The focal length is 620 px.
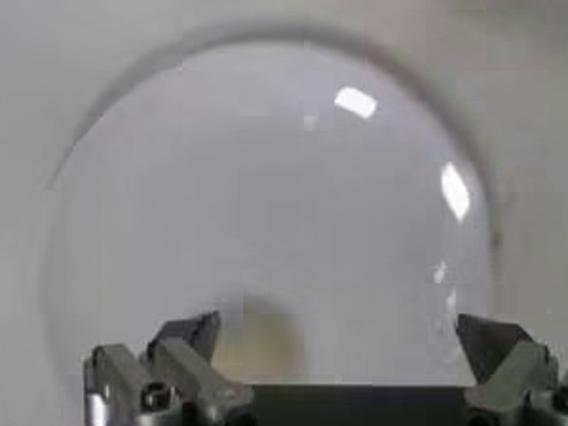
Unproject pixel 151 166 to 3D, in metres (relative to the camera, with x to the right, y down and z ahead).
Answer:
(-0.093, -0.033, 0.438)

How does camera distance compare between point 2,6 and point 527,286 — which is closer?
point 2,6

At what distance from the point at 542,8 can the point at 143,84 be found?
0.316 metres

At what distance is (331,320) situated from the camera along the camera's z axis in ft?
1.535

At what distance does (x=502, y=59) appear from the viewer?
47.6 centimetres

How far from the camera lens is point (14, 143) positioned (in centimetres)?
43.3

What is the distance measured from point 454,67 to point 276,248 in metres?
0.195

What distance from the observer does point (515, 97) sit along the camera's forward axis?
1.574 feet

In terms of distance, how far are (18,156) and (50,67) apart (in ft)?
0.215

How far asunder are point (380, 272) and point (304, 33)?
187 millimetres

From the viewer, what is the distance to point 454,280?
1.538 ft

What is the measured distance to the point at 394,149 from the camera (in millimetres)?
452

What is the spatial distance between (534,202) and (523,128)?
0.196ft

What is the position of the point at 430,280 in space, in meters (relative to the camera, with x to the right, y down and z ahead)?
(0.110, 0.050, 0.467)

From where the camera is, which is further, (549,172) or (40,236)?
(549,172)

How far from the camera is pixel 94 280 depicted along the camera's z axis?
1.446ft

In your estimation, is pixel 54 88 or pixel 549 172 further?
pixel 549 172

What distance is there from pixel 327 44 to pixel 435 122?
10.2 cm

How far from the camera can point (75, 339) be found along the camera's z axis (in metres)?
0.442

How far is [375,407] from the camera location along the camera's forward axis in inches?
6.13

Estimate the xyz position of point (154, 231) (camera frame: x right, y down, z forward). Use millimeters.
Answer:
(-91, 12, 445)
